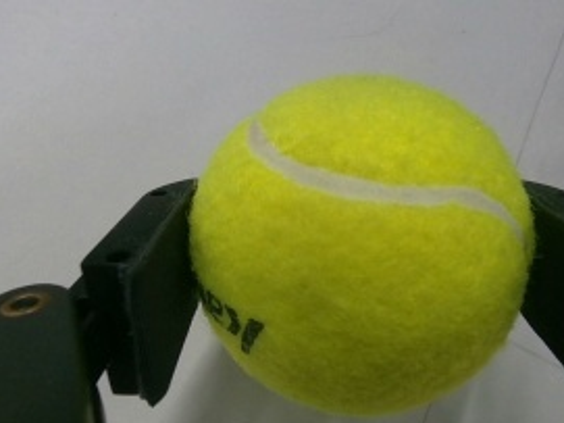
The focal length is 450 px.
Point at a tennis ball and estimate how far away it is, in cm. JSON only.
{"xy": [363, 221], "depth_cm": 7.2}
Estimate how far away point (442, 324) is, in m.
0.07
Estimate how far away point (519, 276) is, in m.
0.08
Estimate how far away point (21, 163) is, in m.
0.15
